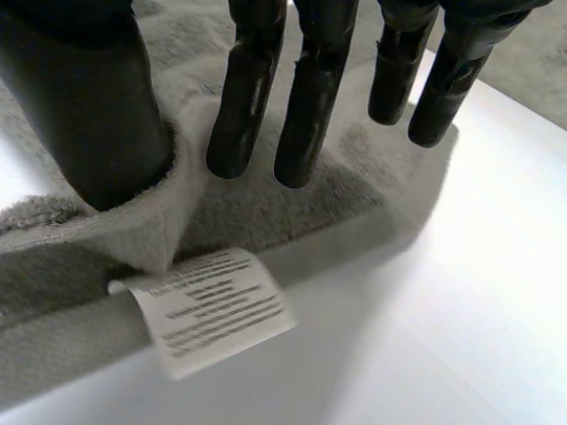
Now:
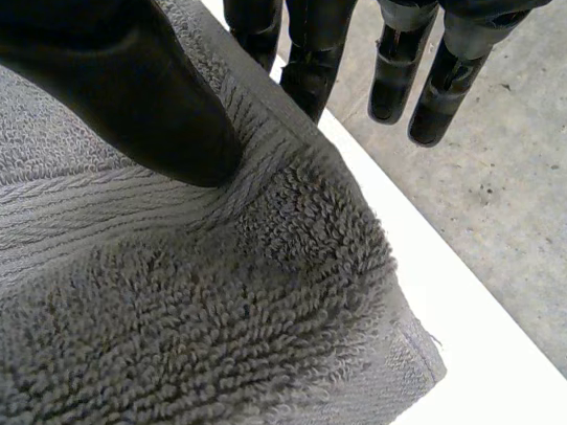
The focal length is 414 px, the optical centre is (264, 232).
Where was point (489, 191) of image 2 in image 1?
[566, 52]
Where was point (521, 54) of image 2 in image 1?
out of view
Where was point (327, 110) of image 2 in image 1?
hidden
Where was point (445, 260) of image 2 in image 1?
[540, 124]
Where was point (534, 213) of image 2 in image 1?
out of view
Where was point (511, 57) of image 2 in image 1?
out of view
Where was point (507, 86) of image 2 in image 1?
out of view
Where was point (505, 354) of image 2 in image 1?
out of view
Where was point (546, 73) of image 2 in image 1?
out of view
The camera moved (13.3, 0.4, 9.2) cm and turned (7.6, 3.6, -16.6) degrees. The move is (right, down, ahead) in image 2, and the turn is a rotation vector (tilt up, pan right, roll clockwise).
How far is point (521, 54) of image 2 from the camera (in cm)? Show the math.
Match in image 1: out of view, so can't triangulate
Depth ≈ 44.7 cm
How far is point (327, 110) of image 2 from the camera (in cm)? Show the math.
Match in image 1: hidden, so can't triangulate
Depth ≈ 60.9 cm
